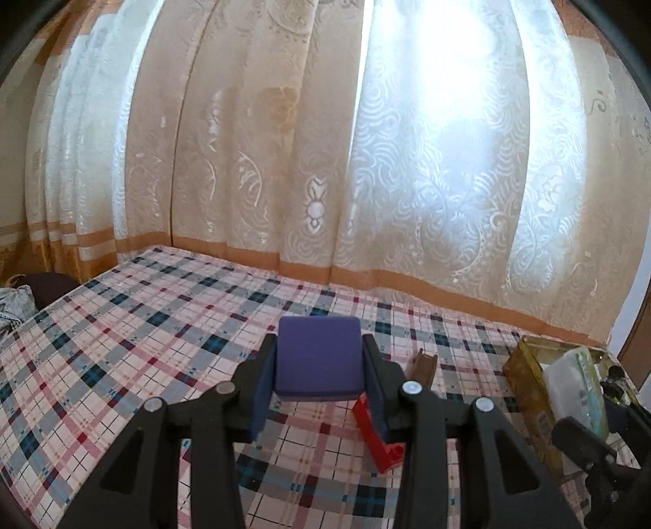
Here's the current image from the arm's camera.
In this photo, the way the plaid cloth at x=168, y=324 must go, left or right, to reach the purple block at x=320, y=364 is right.
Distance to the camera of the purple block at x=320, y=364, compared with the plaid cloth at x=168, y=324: closer.
